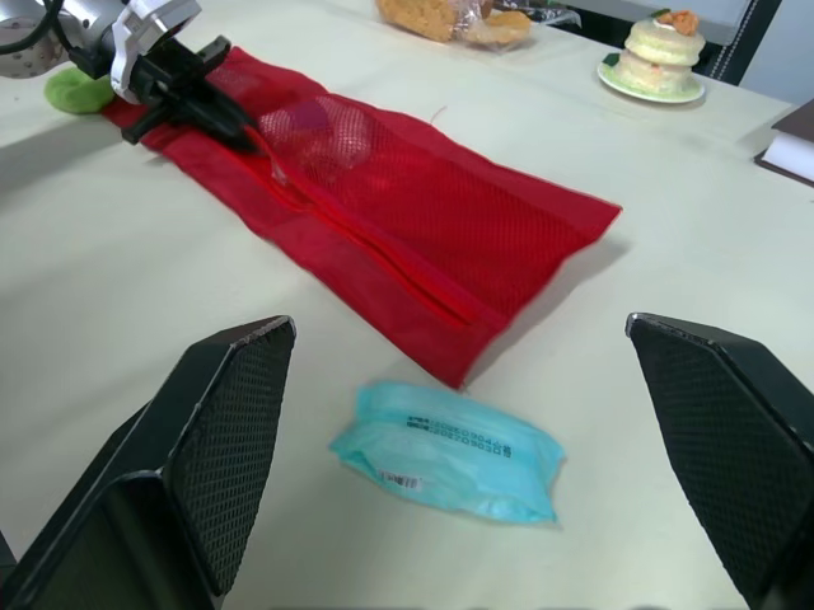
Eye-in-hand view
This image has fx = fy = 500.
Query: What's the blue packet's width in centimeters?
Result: about 5.1 centimeters
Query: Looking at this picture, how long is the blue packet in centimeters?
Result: about 9.8 centimeters
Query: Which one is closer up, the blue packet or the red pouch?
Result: the blue packet
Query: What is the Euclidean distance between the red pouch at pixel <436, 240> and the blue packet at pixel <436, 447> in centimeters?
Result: about 15.1 centimeters
